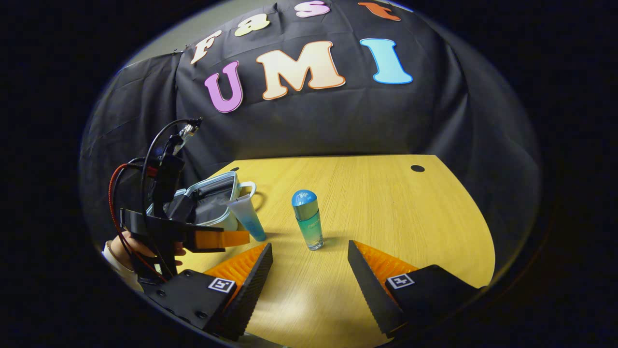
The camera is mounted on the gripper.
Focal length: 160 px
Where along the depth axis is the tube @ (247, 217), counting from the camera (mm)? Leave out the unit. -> 294
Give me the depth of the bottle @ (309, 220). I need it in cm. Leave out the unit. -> 23.2
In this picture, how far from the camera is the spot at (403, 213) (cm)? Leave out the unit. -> 30.4
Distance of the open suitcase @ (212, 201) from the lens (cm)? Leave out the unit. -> 50.1
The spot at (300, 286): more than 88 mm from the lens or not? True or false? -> True.
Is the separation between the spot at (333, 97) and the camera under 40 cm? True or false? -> False.
